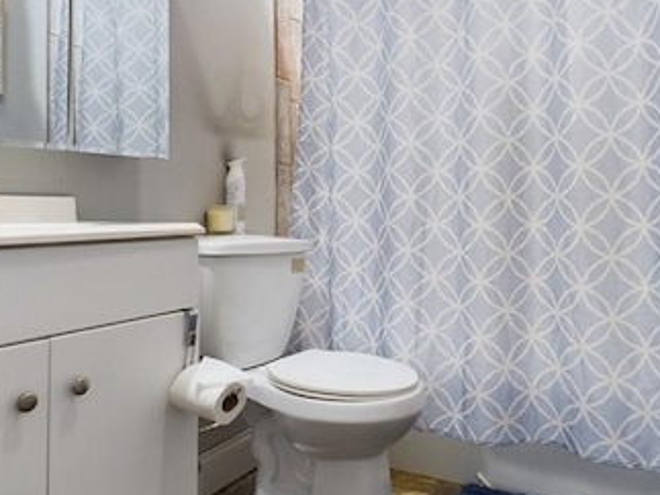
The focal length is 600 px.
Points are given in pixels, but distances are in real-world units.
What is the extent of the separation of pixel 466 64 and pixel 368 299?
29.5 inches

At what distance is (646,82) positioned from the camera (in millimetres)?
1394

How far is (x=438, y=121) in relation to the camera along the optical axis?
1681mm

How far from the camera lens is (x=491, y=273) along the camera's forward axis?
1.62m

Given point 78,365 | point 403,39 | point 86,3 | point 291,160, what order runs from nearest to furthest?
point 78,365 < point 86,3 < point 403,39 < point 291,160

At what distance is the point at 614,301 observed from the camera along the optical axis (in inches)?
57.8

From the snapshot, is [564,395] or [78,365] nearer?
[78,365]

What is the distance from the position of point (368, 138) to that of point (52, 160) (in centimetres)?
86

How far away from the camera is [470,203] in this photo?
163 centimetres

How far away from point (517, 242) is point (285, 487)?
0.92 metres

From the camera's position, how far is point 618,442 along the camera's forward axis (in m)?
1.47

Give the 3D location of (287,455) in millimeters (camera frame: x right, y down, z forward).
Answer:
(-110, 564, 1700)

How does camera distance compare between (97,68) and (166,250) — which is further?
(97,68)

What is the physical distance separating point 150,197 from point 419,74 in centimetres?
84

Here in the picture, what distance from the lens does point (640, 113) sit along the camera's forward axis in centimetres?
141

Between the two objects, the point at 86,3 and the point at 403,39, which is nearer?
the point at 86,3

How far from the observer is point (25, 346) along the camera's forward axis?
922 millimetres

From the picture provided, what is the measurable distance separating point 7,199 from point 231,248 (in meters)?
0.48

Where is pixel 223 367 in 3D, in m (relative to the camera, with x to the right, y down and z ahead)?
(-0.20, 0.22, 1.18)

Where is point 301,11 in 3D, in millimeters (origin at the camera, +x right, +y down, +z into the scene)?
(-100, -879, 2166)

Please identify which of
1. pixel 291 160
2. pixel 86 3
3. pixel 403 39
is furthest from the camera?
pixel 291 160

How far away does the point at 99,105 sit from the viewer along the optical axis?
149cm

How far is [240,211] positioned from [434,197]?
599mm
